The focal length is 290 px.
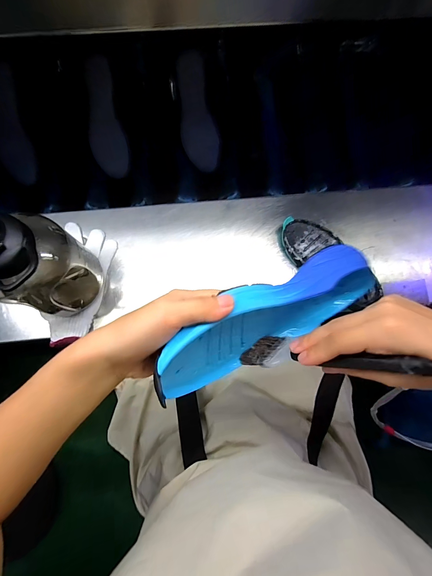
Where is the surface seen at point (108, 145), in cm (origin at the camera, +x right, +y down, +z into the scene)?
(-22.7, -30.0, 60.5)

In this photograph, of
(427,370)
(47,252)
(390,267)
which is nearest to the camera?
(427,370)

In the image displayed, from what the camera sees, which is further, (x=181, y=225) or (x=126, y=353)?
(x=181, y=225)

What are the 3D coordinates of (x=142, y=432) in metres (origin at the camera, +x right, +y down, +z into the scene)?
(-0.122, 0.239, 0.473)

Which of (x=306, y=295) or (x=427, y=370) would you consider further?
(x=306, y=295)

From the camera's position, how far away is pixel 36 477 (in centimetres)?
24.4

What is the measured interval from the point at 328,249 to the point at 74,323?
42.7 cm

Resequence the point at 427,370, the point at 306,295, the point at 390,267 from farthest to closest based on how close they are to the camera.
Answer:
the point at 390,267, the point at 306,295, the point at 427,370

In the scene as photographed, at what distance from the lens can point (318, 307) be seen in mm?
322

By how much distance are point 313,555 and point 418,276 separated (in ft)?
1.724

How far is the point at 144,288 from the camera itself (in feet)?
1.748

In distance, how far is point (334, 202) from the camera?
1.853 ft

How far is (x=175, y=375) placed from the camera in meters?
0.236

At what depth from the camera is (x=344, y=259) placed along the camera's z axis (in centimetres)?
28.4

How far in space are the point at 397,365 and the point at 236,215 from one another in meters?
0.418

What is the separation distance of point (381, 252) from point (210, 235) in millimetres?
334

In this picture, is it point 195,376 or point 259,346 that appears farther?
point 259,346

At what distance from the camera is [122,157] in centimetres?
61.2

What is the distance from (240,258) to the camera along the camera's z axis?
1.809ft

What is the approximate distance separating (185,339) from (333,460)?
1.107 ft

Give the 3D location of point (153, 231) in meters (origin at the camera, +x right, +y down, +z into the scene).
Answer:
(-0.121, -0.109, 0.554)

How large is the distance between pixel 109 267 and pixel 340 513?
0.478m

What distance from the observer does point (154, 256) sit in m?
0.546
